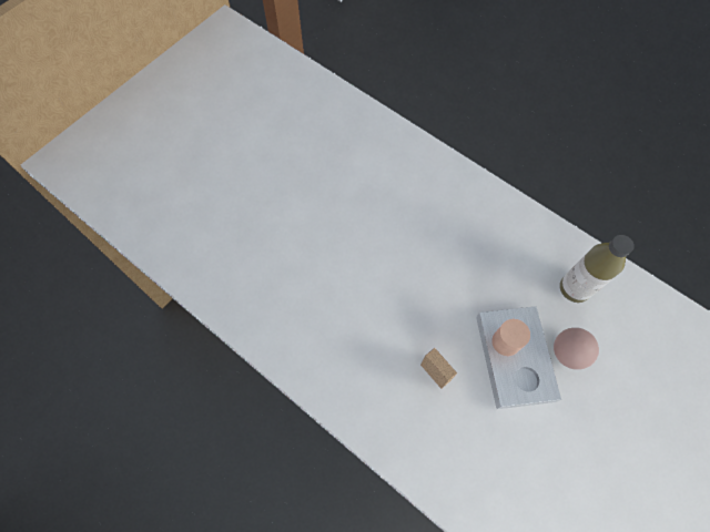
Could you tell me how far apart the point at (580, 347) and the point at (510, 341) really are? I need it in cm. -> 11.0
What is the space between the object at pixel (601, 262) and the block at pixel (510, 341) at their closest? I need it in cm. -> 6.5
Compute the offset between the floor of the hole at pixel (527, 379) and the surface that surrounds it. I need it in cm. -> 1.2
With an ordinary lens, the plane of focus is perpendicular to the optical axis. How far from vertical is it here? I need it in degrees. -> 67
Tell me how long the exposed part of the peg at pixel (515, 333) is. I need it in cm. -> 5.2
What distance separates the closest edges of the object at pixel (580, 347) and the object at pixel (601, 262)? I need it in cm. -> 6.0
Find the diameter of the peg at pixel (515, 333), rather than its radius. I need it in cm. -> 4.6
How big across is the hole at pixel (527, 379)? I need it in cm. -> 3.9
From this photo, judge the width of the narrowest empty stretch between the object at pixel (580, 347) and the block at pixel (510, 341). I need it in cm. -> 0.9
